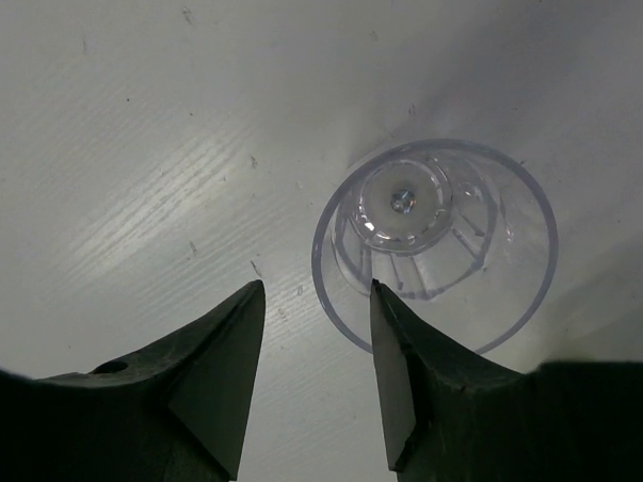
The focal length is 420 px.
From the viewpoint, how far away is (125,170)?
0.744 ft

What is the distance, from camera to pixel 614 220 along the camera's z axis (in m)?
0.226

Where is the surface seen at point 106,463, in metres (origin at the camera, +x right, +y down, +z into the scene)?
(-0.028, 0.029, 0.055)

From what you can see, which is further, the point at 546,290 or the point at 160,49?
the point at 546,290

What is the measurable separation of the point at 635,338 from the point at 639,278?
0.041m

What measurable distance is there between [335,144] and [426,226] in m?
0.067

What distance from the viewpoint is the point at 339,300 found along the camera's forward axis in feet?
0.816

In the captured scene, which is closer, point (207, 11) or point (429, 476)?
point (429, 476)

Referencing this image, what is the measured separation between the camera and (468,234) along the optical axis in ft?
0.760

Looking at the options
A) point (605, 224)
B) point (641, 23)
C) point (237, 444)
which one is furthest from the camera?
point (605, 224)

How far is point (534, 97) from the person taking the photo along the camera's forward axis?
0.206m

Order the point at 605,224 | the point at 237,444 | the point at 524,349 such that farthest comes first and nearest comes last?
the point at 524,349
the point at 605,224
the point at 237,444

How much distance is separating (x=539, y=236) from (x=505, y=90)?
0.082 metres

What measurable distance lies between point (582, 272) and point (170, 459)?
0.802 feet

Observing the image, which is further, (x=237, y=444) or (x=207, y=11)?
(x=207, y=11)

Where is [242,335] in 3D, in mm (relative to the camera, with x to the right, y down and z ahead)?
(-22, 26, 116)

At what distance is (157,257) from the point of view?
0.244m

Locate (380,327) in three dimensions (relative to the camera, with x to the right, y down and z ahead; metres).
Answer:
(0.017, 0.025, 0.118)

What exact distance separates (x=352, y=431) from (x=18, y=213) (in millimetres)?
245

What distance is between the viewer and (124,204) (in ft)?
0.766

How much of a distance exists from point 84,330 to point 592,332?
31.4 centimetres

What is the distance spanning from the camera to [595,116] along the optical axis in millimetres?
208

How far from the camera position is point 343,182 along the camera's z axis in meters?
0.225
